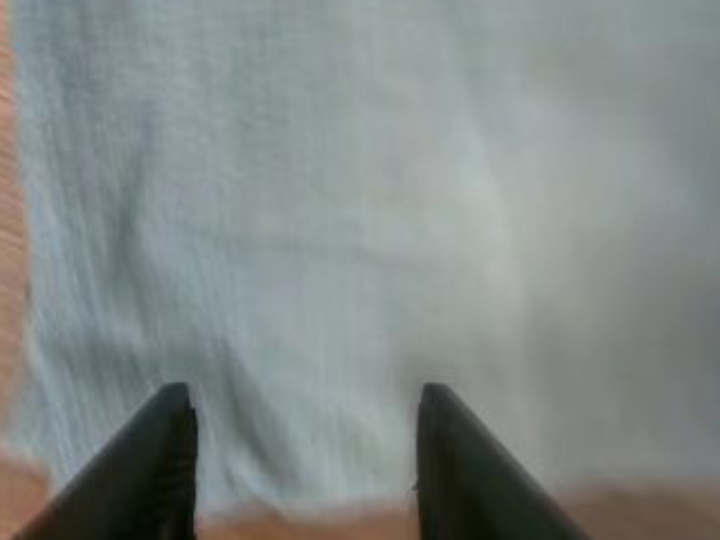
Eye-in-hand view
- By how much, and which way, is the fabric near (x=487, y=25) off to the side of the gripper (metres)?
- 0.050 meters right to line up with the fabric.
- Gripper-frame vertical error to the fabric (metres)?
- Roughly 0.016 meters up.
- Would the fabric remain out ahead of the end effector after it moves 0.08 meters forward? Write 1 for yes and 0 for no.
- 1
